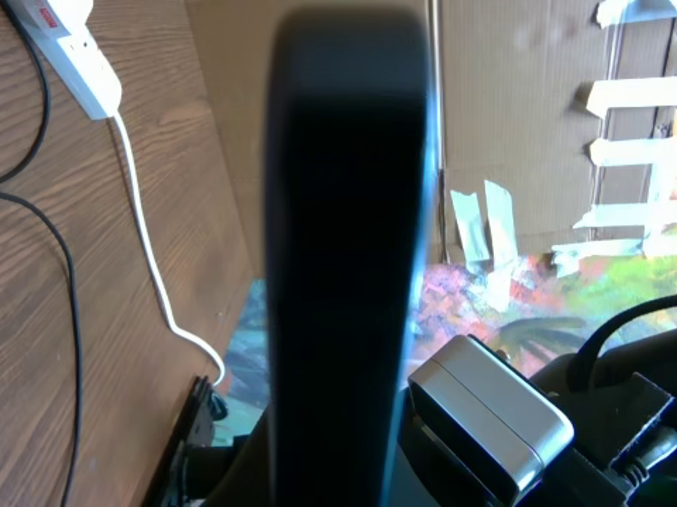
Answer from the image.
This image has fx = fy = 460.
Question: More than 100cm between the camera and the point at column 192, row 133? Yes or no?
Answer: No.

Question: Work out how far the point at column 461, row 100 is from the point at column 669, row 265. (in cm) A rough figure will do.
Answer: 61cm.

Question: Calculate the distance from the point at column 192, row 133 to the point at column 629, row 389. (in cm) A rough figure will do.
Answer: 75cm.

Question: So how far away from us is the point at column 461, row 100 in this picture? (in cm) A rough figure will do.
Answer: 90cm.

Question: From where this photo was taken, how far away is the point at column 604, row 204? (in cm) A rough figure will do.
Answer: 100cm.

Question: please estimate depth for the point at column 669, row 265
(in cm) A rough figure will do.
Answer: 107cm.

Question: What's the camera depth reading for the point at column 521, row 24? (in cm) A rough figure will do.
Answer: 83cm.

